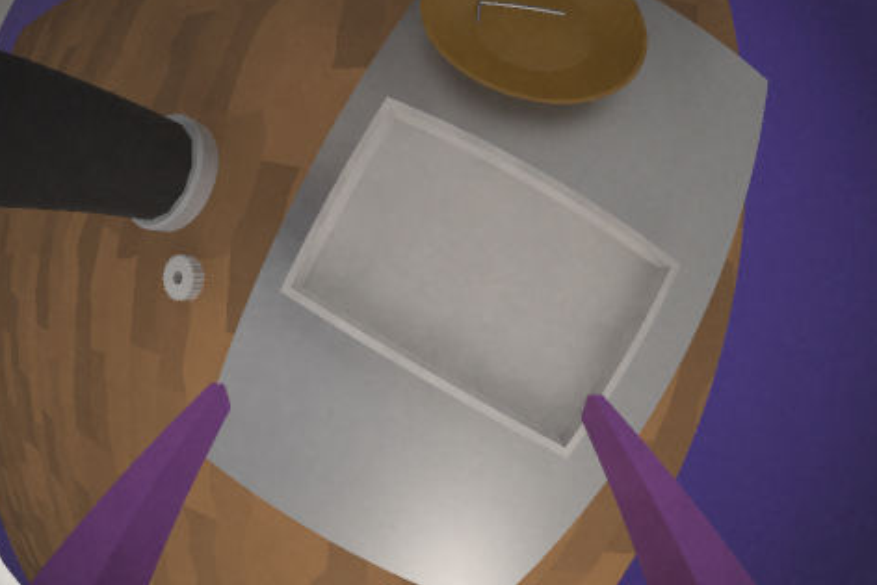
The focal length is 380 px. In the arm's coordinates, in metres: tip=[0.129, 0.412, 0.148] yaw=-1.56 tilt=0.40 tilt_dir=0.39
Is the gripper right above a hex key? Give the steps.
Hex key: pixel (506, 4)
Where the gripper would land: (440, 337)
Gap right in the picture ≈ 0.040 m
Gap up in the picture ≈ 0.222 m
Picture right, in the arm's axes = (cos(yaw), sin(yaw)) = (cos(-1.56), sin(-1.56)) = (0.011, -1.000)
Picture up, in the arm's axes = (-sin(yaw), cos(yaw)) = (1.000, 0.011)
Move = gap right × picture right + gap up × picture up = 0.040 × (0.011, -1.000) + 0.222 × (1.000, 0.011) = (0.222, -0.038) m
New position = tip + move = (0.129, 0.412) + (0.222, -0.038) = (0.351, 0.374) m
Distance to move = √(0.222² + (-0.038)²) = 0.225 m
Lined up (within 0.02 m)? 0.225 ≥ 0.02, so no
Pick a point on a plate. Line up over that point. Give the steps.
Plate: pixel (528, 38)
Where the gripper would land: (440, 337)
Gap right in the picture ≈ 0.054 m
Gap up in the picture ≈ 0.194 m
Picture right, in the arm's axes = (cos(yaw), sin(yaw)) = (cos(-1.56), sin(-1.56)) = (0.011, -1.000)
Picture up, in the arm's axes = (-sin(yaw), cos(yaw)) = (1.000, 0.011)
Move = gap right × picture right + gap up × picture up = 0.054 × (0.011, -1.000) + 0.194 × (1.000, 0.011) = (0.195, -0.052) m
New position = tip + move = (0.129, 0.412) + (0.195, -0.052) = (0.324, 0.360) m
Distance to move = √(0.195² + (-0.052)²) = 0.202 m
Lined up before the move (within 0.02 m)? 0.202 ≥ 0.02, so no
